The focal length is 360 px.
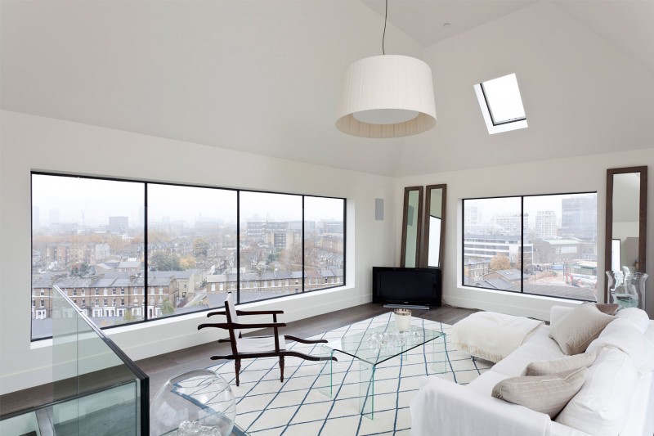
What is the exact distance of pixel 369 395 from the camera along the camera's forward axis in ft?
10.1

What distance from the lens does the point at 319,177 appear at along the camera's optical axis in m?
6.48

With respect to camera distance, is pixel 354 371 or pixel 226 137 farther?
pixel 226 137

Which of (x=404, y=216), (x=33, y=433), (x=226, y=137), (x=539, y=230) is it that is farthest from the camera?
(x=404, y=216)

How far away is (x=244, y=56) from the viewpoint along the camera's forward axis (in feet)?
13.7

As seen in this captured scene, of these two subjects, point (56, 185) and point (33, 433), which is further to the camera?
point (56, 185)

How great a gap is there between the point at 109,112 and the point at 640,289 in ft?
22.7

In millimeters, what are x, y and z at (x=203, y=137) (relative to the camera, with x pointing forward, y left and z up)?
(4781, 1628, 1064)

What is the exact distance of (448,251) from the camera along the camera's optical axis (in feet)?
23.7

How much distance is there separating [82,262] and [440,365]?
4.16 m

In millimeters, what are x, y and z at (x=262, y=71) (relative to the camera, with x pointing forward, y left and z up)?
(4453, 796, 1791)

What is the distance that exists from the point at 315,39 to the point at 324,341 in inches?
139

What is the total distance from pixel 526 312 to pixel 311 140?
4.61 meters

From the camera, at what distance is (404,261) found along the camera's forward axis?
7746 mm

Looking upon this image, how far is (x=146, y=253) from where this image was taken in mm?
4559

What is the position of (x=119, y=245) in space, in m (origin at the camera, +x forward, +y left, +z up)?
(4.37, 2.49, -0.33)

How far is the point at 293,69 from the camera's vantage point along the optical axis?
4648 millimetres

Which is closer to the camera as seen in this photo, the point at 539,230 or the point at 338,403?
the point at 338,403

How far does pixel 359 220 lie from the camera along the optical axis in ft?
23.7

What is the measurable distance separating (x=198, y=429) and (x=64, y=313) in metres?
1.93

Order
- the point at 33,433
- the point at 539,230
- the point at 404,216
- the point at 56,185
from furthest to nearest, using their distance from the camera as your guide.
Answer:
the point at 404,216 → the point at 539,230 → the point at 56,185 → the point at 33,433

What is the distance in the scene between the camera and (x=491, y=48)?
5.09 meters

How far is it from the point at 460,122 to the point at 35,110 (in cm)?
580
